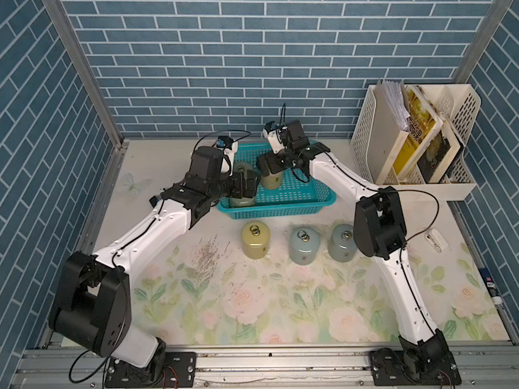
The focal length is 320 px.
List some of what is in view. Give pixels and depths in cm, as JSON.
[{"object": "white binder with papers", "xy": [391, 111], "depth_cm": 88.7}, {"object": "dark cover book", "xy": [433, 162], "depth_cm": 102.3}, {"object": "yellow cover book", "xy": [425, 121], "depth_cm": 94.2}]
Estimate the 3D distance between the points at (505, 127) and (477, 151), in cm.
12.6
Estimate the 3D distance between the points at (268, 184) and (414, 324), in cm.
58.1
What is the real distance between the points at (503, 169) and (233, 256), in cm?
79.2
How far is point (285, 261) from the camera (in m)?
0.93
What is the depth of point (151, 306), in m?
0.85
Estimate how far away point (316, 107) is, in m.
1.16
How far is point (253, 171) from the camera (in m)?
0.77
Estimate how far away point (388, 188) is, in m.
0.66
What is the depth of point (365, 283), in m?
0.89
